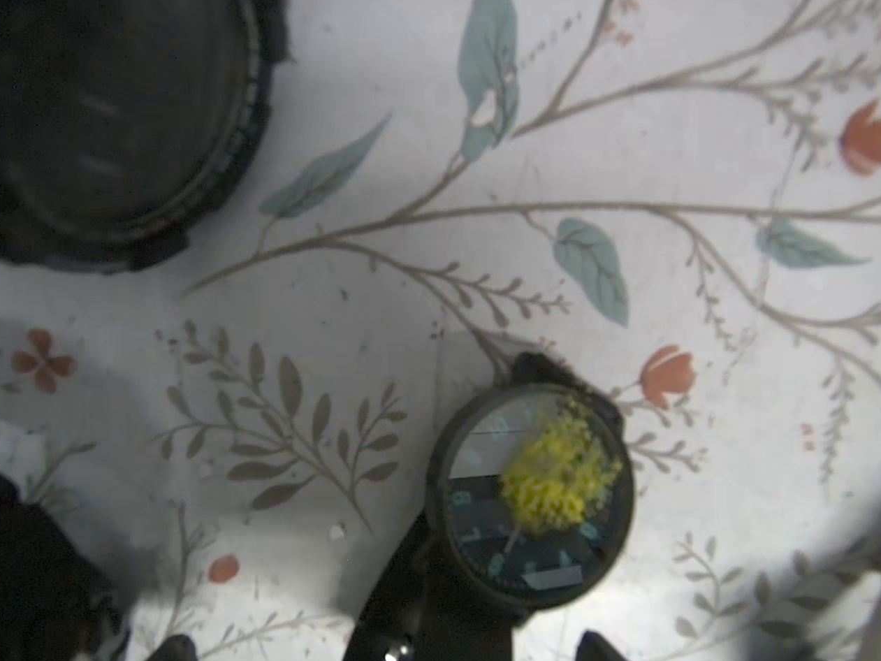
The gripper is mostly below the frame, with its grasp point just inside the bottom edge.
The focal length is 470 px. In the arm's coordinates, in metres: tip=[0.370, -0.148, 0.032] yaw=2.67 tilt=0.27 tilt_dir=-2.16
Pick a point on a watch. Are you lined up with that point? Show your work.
Watch: at (481, 567)
Going straight down, the gripper lands at: (380, 656)
Error right in the picture ≈ 0.019 m
Error up in the picture ≈ 0.021 m
Picture right, in the arm's axes = (cos(yaw), sin(yaw)) = (cos(2.67), sin(2.67)) = (-0.891, 0.454)
Picture up, in the arm's axes = (-sin(yaw), cos(yaw)) = (-0.454, -0.891)
Move = error right × picture right + error up × picture up = 0.019 × (-0.891, 0.454) + 0.021 × (-0.454, -0.891) = (-0.026, -0.010) m
Target = tip + move = (0.370, -0.148) + (-0.026, -0.010) = (0.344, -0.158) m
Distance to move = √((-0.026)² + (-0.010)²) = 0.028 m
Lined up (within 0.02 m)? 0.028 ≥ 0.02, so no
